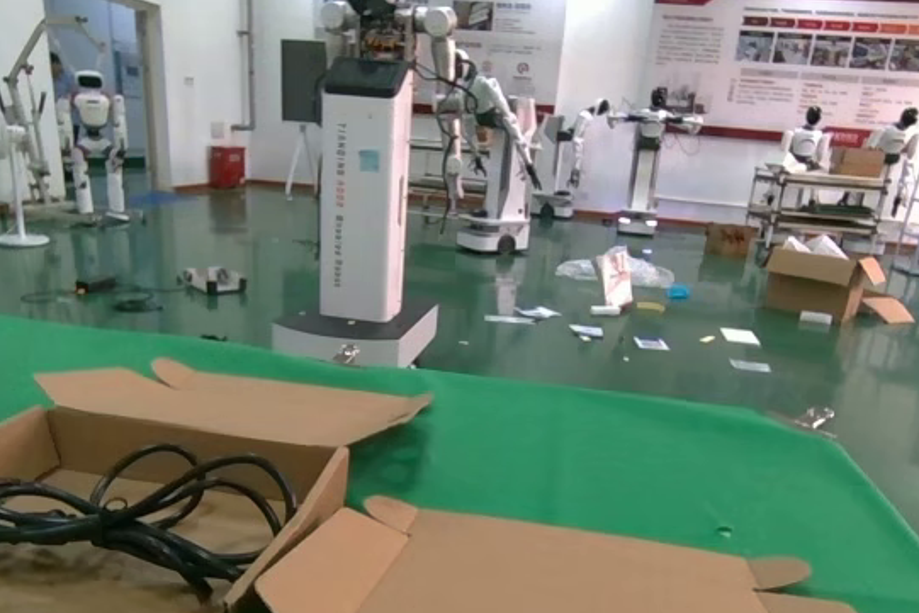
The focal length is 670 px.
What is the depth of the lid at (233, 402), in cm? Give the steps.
Real span ~ 30.7 cm
Edge pixels: (36, 376), (396, 424)
Span in pixels = sqrt((396 - 36)**2 + (424 - 376)**2) = 363 px
Depth = focal length * real span / span in pixels = 670 * 30.7 / 363 = 56.7 cm
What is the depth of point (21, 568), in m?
0.412
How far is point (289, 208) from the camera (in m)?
6.576
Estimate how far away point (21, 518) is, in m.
0.404
